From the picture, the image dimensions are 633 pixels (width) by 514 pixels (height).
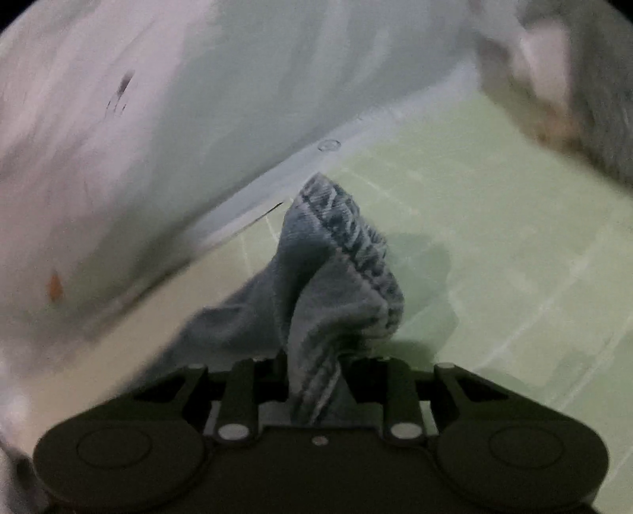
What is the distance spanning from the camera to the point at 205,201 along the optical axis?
36.0cm

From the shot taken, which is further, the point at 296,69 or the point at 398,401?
the point at 296,69

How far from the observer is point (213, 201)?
366 millimetres

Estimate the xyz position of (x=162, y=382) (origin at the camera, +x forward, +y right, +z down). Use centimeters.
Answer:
(7.4, -4.8, 3.2)

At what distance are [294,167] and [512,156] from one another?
0.281m

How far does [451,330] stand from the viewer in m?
0.152

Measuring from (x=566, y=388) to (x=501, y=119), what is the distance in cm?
35.5

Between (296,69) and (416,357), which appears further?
(296,69)

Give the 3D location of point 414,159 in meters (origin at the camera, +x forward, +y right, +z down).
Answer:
(0.308, 0.102, -0.131)

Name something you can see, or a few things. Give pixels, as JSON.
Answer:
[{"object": "bunched hem", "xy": [348, 253]}]

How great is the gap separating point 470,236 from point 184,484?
0.213m

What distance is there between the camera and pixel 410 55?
0.356m

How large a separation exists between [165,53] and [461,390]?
39.9cm

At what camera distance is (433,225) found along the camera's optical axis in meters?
0.219

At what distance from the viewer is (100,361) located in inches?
11.99

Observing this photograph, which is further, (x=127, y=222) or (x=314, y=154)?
(x=314, y=154)

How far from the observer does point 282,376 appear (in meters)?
0.091

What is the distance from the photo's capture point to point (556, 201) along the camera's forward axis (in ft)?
0.573
